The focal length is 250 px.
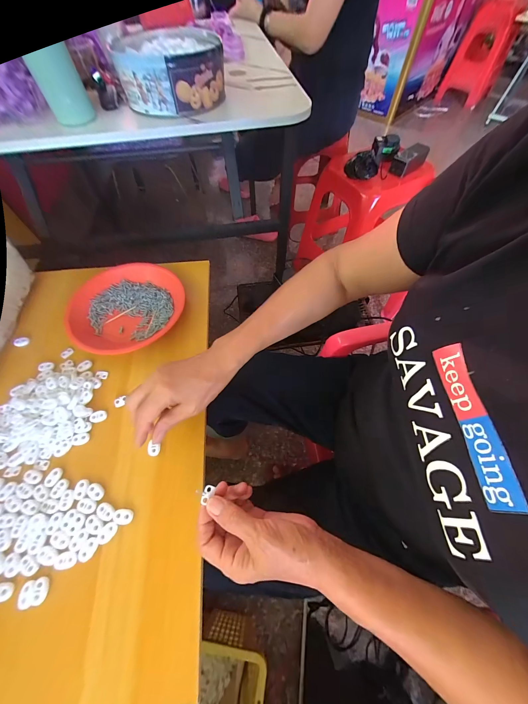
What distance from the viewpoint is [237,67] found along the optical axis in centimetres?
62.3

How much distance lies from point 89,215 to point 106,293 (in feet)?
3.61

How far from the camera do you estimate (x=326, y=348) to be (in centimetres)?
51.0

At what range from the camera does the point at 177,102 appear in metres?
0.46

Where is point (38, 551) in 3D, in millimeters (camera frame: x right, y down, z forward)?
(-254, 225, 287)

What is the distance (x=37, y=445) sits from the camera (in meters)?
0.34

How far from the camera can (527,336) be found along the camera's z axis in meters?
0.15

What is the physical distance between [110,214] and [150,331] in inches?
47.18

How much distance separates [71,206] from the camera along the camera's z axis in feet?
3.87

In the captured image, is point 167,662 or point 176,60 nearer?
point 167,662

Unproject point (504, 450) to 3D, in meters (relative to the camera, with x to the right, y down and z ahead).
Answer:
(0.150, 0.062, 0.159)

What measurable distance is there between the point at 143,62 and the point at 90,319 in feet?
1.43

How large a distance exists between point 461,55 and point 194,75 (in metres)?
2.46

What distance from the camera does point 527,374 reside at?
15.1 cm

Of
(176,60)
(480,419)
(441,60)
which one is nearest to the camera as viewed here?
(480,419)

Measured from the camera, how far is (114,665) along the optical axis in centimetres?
24.2

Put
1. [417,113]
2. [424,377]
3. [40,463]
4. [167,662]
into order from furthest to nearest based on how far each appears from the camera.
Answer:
[417,113], [40,463], [167,662], [424,377]

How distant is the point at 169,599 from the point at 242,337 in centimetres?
29.8

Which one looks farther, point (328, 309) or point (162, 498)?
point (328, 309)

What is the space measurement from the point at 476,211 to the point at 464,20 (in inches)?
105.00

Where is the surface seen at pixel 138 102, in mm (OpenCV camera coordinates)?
(-229, -457, 465)

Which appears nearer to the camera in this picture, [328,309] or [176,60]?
[328,309]

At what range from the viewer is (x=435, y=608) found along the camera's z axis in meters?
0.23
